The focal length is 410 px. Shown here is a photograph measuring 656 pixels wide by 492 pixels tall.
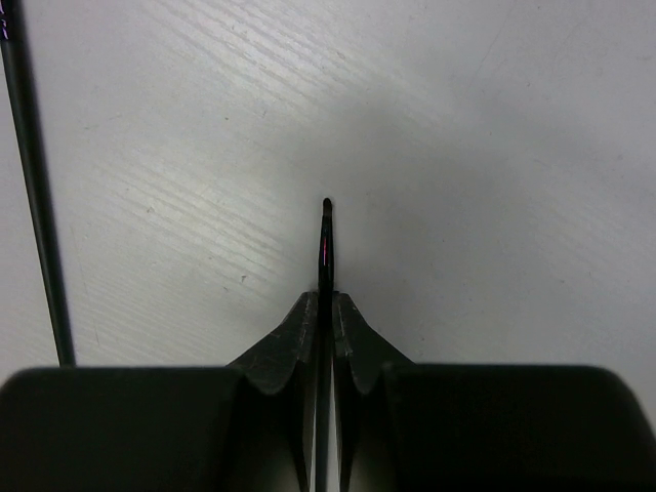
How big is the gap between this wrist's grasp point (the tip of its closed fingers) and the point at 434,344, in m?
0.045

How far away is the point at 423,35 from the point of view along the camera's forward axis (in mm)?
123

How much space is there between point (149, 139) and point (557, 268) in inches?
5.84

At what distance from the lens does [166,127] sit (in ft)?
0.436

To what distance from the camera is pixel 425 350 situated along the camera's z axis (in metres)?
0.154

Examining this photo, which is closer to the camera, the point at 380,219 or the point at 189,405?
the point at 189,405

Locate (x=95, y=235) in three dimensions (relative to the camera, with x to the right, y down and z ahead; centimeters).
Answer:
(-8.2, -0.3, 14.4)

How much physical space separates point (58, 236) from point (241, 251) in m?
0.067

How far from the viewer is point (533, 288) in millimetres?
145

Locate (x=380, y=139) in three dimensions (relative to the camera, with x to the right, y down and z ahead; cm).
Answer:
(1.8, -3.4, 13.2)

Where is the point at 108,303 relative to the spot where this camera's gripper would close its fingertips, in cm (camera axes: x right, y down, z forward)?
(-8.2, 0.2, 0.3)

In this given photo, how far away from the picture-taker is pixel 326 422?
0.160 m

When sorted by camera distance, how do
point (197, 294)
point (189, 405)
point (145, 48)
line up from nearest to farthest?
point (189, 405) < point (145, 48) < point (197, 294)

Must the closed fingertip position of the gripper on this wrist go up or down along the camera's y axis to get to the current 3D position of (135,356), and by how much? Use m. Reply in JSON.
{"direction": "down", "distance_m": 0.023}

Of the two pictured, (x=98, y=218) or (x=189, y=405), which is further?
(x=98, y=218)

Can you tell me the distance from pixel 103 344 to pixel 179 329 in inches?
1.27

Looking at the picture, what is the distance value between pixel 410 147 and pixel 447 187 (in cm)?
1.9

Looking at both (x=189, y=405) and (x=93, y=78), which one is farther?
(x=93, y=78)

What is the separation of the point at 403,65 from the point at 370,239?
57 mm

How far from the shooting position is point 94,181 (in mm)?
139

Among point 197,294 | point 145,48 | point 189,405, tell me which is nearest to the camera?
point 189,405

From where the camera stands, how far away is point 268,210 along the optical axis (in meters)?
0.140

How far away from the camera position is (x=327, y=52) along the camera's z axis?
0.411 ft

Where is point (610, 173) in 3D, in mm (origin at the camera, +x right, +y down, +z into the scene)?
(95, -24, 133)

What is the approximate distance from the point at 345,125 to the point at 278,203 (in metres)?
0.034

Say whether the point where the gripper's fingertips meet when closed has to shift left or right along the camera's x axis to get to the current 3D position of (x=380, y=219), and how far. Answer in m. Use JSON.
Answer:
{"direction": "right", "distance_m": 0.019}

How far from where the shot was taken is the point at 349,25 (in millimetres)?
123
